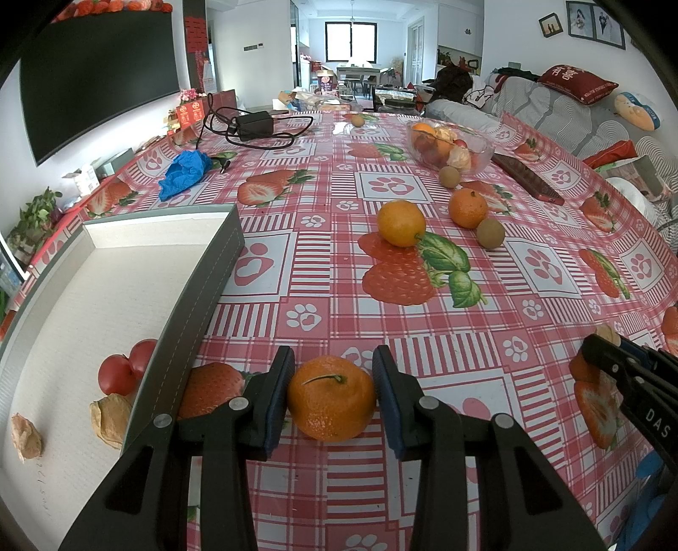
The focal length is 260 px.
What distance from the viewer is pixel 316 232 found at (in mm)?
198

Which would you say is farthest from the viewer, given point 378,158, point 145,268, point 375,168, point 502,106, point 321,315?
point 502,106

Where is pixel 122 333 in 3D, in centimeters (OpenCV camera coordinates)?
(-14.2, 3.0, 13.2)

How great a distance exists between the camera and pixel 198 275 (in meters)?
0.12

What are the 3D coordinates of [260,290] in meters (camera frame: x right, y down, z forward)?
(-0.045, 0.001, 0.160)

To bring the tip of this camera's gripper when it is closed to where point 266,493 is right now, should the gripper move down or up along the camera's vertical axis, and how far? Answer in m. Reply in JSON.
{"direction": "down", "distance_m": 0.052}

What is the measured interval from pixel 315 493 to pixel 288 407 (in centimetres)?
4.1

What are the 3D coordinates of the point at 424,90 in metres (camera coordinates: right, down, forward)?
(0.924, -1.995, 1.925)

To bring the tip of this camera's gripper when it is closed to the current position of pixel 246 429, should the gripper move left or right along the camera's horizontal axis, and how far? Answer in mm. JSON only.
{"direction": "left", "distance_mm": 26}

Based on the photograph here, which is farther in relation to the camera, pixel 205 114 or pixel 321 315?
pixel 205 114

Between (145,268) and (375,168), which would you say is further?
(375,168)

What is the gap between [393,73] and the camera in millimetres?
4022

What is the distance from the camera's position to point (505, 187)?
0.28 m

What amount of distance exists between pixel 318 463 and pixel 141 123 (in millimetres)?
2733

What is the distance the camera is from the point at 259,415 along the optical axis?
72 millimetres

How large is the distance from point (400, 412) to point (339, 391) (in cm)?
2.4

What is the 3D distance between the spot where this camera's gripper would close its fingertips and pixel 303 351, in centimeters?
1.5

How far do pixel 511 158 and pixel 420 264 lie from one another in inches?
15.65

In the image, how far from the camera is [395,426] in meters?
0.07

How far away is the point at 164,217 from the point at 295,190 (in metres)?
0.13

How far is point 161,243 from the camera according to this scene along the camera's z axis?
0.631ft

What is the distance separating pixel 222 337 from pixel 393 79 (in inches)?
242.71

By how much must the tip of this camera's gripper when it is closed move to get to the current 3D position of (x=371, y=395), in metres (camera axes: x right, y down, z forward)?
(0.016, 0.006, -0.036)

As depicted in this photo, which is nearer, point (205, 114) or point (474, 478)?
point (474, 478)

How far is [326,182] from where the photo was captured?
259mm

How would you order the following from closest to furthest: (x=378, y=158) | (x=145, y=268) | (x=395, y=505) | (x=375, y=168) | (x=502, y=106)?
(x=395, y=505) < (x=145, y=268) < (x=375, y=168) < (x=378, y=158) < (x=502, y=106)

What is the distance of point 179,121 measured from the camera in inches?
68.84
